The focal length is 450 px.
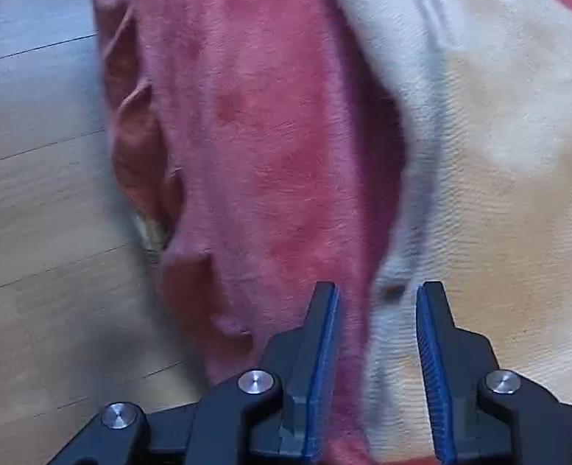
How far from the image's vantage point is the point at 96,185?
624 millimetres

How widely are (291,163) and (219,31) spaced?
71mm

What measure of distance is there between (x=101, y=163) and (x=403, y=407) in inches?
23.57

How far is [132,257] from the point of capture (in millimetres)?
623

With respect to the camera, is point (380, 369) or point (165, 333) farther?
point (165, 333)

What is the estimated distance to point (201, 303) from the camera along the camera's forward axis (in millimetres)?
294

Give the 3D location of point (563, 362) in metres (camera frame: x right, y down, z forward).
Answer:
(0.113, 0.059, 0.161)

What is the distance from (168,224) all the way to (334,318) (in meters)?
0.241

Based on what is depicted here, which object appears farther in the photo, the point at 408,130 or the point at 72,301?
the point at 72,301

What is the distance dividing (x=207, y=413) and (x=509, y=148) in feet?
0.457

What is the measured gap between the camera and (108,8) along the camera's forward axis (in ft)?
0.940

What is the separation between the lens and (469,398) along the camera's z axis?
0.073m

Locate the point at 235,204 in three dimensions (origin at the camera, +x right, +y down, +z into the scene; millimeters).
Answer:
(-23, -12, 201)

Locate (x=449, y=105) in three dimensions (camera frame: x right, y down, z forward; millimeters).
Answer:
(55, -43, 144)

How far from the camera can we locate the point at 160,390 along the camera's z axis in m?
0.595

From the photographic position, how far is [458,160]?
5.60 inches

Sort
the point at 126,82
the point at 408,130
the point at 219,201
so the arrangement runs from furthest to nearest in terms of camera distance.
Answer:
the point at 126,82, the point at 219,201, the point at 408,130

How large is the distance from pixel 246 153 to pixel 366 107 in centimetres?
5.5

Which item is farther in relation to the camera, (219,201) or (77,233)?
(77,233)

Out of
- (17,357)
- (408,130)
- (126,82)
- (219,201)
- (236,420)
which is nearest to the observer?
(236,420)

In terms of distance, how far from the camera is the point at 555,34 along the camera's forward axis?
182mm

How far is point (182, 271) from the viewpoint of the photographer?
0.282 meters

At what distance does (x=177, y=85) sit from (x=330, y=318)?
16.0 centimetres
